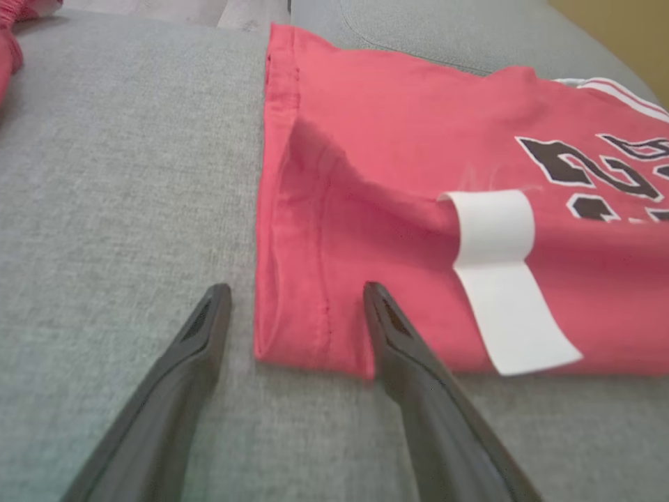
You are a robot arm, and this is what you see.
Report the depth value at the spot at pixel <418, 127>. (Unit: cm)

Close to 19.1 centimeters.

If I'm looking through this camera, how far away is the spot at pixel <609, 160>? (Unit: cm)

I'd say 21.5 centimeters.

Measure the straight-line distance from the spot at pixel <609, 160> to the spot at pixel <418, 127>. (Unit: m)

roughly 0.119 meters

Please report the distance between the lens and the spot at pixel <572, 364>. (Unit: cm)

10.8 centimeters.

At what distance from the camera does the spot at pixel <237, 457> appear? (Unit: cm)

I'd estimate 7.6 centimeters.

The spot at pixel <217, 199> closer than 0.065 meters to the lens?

no

